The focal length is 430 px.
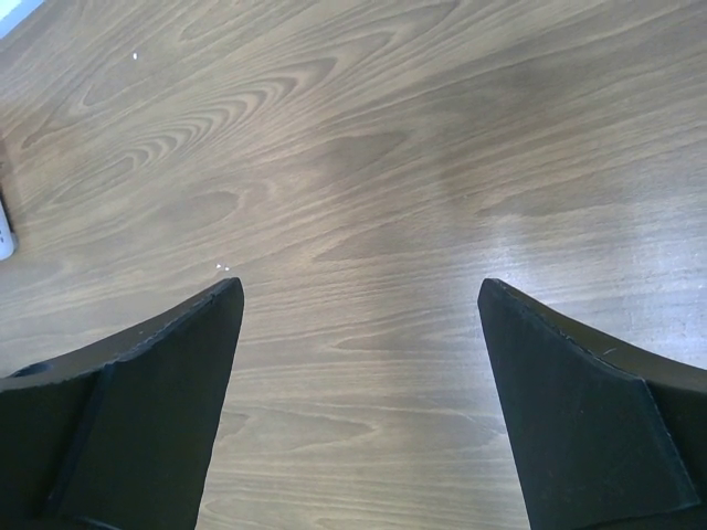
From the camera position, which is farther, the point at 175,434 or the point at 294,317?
the point at 294,317

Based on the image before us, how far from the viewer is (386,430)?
1.104ft

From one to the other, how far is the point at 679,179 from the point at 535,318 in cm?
18.7

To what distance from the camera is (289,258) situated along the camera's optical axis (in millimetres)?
351

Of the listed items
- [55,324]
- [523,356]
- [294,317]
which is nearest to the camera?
[523,356]

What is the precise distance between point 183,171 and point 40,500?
1.205ft

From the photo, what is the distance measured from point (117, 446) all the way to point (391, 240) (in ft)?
0.813

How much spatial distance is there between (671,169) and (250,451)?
405mm

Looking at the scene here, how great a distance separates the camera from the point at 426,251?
0.297 m

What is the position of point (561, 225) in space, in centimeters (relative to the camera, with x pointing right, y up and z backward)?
(12.2, 2.1, -25.6)

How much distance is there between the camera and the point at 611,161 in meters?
0.239

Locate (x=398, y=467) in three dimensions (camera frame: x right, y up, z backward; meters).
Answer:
(0.032, -0.166, -0.337)

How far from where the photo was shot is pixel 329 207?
1.068 ft

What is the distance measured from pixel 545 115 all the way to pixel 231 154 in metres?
0.243

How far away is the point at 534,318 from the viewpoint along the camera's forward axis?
0.105 metres

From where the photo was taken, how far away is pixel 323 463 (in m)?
0.371

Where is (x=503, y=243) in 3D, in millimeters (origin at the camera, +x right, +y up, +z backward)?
(93, 11, -273)

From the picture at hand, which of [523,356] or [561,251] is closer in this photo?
[523,356]

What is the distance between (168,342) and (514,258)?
22.9 cm

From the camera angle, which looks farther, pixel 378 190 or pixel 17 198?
pixel 17 198

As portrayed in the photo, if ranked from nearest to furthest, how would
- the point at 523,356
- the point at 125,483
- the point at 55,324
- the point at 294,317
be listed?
the point at 125,483 → the point at 523,356 → the point at 294,317 → the point at 55,324

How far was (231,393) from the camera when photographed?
0.408m

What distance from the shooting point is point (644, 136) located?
9.05 inches
